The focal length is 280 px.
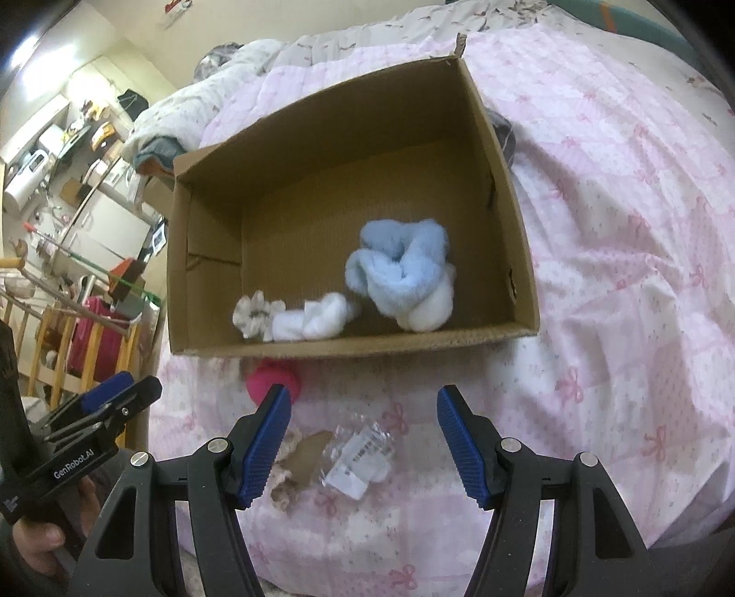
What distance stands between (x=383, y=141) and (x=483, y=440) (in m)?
0.25

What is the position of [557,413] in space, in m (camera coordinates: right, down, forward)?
(0.124, 0.062, 0.144)

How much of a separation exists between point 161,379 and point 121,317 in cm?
159.0

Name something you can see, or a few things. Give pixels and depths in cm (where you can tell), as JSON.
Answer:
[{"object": "crinkly packet", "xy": [361, 459], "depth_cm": 18.8}, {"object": "pink quilt", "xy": [619, 275]}, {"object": "wooden rack", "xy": [60, 348]}, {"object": "cardboard box", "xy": [321, 346]}]

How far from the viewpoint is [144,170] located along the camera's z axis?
0.41m

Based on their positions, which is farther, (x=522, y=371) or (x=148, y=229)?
(x=148, y=229)

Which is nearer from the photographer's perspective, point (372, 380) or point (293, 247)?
point (372, 380)

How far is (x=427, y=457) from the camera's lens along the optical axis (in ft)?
0.58

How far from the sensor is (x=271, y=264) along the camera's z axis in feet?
0.95

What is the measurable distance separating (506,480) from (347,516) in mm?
164

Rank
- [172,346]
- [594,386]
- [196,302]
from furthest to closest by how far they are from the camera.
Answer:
[196,302] > [172,346] > [594,386]

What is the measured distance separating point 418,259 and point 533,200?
15.6cm

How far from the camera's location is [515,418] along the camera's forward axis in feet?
0.52

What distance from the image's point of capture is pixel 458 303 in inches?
8.19

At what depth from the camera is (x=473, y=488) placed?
69 millimetres

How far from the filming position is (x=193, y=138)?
45.6 centimetres

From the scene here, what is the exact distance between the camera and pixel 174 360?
0.32 meters

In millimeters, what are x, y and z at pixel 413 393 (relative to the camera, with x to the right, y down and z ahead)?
(34, 54, 195)
